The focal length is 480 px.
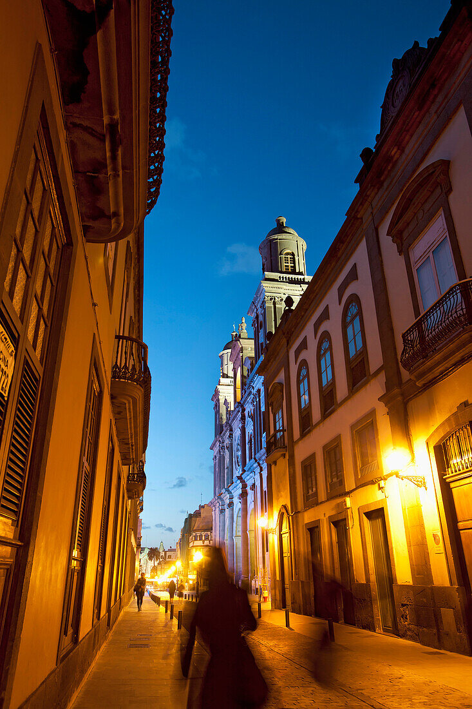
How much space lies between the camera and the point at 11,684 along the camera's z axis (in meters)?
3.27

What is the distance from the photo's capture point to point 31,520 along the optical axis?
147 inches

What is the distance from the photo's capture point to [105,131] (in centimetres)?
449

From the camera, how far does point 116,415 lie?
39.9ft

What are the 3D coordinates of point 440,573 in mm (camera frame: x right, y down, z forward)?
(4360, 4668, 10234)

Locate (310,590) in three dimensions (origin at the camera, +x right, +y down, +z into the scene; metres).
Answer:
(2.85, 8.98, 18.34)

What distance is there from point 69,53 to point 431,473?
33.9 ft

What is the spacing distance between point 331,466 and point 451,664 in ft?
30.1

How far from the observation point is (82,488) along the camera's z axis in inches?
271

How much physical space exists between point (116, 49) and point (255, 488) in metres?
32.5

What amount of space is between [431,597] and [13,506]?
985cm

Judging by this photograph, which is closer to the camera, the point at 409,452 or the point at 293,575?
the point at 409,452

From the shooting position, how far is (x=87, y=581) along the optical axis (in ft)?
24.8

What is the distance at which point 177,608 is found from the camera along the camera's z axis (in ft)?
77.7

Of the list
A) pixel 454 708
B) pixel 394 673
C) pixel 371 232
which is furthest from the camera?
pixel 371 232

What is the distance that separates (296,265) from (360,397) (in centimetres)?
2128

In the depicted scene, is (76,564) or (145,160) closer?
(145,160)

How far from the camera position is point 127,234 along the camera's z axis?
6.11m

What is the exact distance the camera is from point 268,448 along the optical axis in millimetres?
25625

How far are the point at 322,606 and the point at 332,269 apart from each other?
40.5 ft

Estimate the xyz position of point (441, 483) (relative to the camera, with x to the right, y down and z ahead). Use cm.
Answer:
(448, 280, 1048)

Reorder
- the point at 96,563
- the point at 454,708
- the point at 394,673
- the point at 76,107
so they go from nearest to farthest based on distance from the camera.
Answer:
1. the point at 76,107
2. the point at 454,708
3. the point at 394,673
4. the point at 96,563

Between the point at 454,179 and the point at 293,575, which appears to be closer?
the point at 454,179
